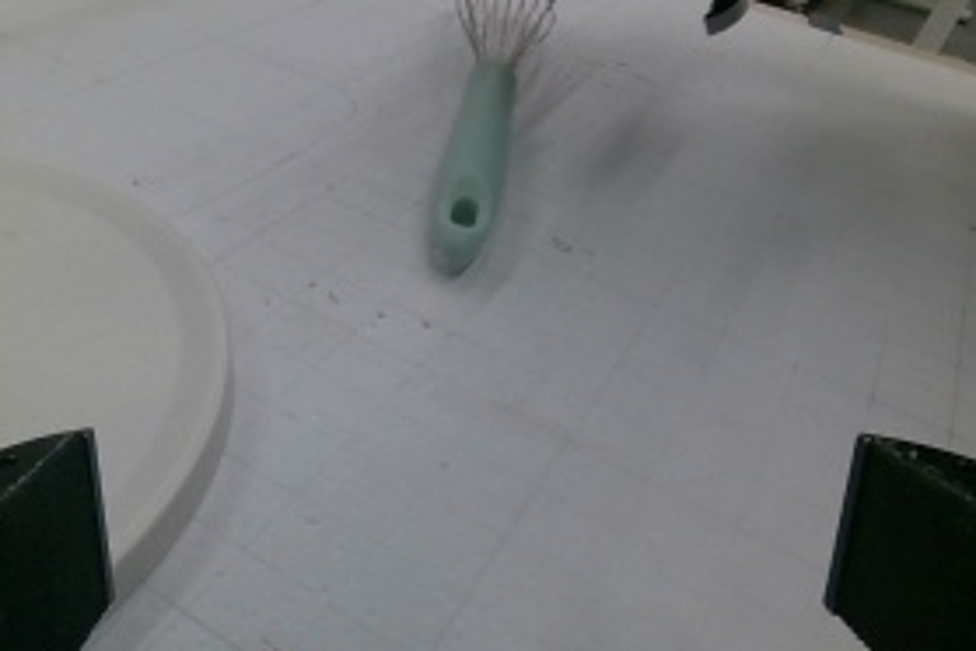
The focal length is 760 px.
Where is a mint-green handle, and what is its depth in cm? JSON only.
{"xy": [470, 176], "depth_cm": 28.1}
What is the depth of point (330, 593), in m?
0.165
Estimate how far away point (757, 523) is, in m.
0.196
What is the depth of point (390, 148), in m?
0.331
